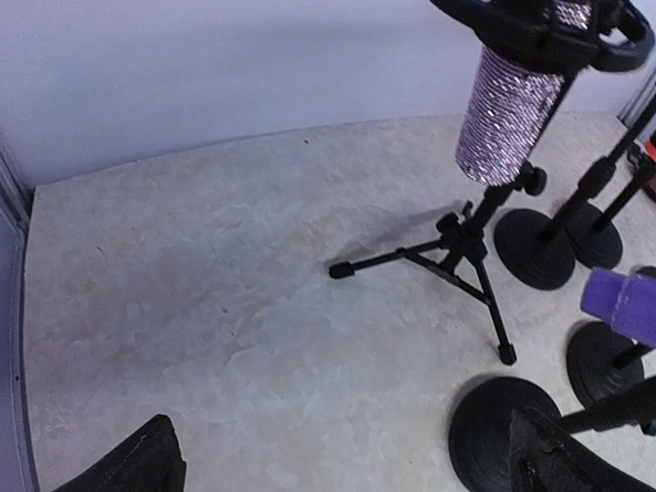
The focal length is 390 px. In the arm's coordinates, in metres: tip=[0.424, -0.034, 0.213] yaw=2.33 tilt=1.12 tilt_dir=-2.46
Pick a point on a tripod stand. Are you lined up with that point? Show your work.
Tripod stand: pixel (460, 236)
Going straight down, the gripper lands at: (304, 479)
Offset right in the picture ≈ 0.121 m
Offset up in the picture ≈ 0.179 m
Picture right, in the arm's axes = (cos(yaw), sin(yaw)) = (cos(2.33), sin(2.33)) = (-0.688, 0.725)
Picture up, in the arm's axes = (-sin(yaw), cos(yaw)) = (-0.725, -0.688)
Move = offset right × picture right + offset up × picture up = 0.121 × (-0.688, 0.725) + 0.179 × (-0.725, -0.688) = (-0.213, -0.035) m
New position = tip + move = (0.424, -0.034) + (-0.213, -0.035) = (0.211, -0.069) m
Distance to move = √((-0.213)² + (-0.035)²) = 0.216 m
Lined up (within 0.02 m)? 0.216 ≥ 0.02, so no
